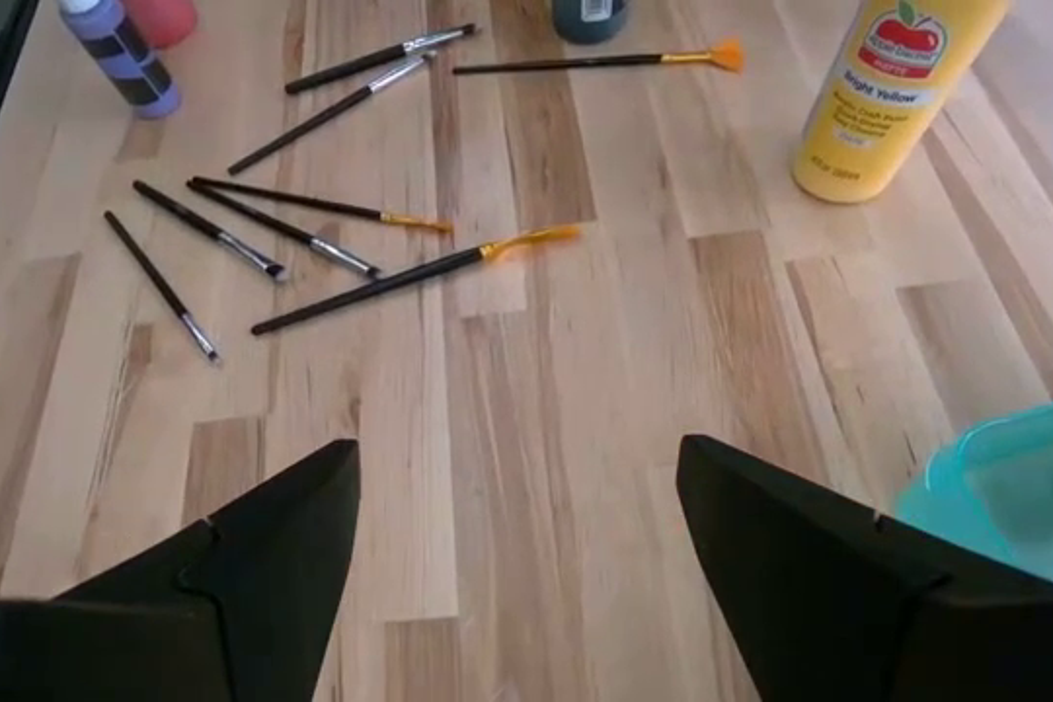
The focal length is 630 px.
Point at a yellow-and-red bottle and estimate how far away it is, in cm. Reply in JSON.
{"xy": [915, 39], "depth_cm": 24.3}
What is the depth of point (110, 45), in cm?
37.8
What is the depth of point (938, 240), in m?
0.314
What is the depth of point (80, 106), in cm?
44.3
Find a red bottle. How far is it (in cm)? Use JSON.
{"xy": [166, 28], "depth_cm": 44.9}
